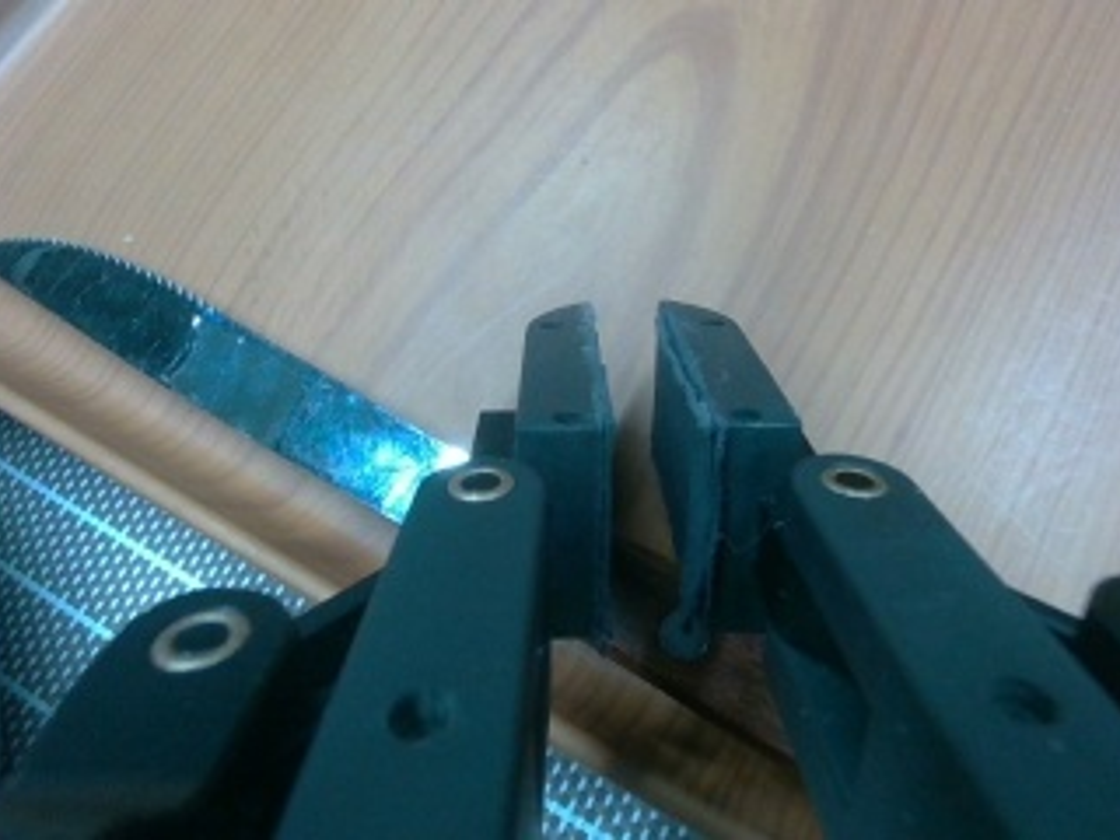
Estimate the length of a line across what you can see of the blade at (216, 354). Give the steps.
True span ≈ 1.4 cm
Endpoints: (191, 399), (235, 324)
Span in the image = √((235 − 191)² + (399 − 324)²) = 87 px
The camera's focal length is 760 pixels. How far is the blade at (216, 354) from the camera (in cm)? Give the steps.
Depth = focal length × true span / span in the image = 760 × 1.4 / 87 = 12.2 cm
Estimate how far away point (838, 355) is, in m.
0.110
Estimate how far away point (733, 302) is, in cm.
11.5
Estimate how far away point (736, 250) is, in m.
0.119
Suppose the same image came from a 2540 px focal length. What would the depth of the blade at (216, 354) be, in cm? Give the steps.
Depth = focal length × true span / span in the image = 2540 × 1.4 / 87 = 40.9 cm
